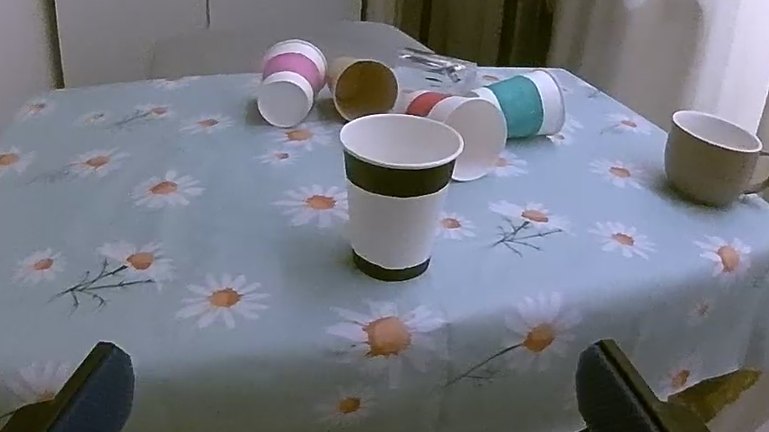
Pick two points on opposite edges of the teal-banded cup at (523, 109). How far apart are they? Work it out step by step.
Physical size ~ 6.5 cm
Edges: (513, 76), (532, 137)
Apparent size = sqrt((532 - 513)**2 + (137 - 76)**2) = 64 px
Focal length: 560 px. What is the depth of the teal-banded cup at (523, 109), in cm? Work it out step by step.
Distance = focal length * physical size / apparent size = 560 * 6.5 / 64 = 56.9 cm
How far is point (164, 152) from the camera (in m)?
0.510
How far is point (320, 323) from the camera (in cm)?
32.0
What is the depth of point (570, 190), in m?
0.478
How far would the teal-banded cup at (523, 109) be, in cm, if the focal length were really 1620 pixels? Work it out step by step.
Distance = focal length * physical size / apparent size = 1620 * 6.5 / 64 = 164.5 cm
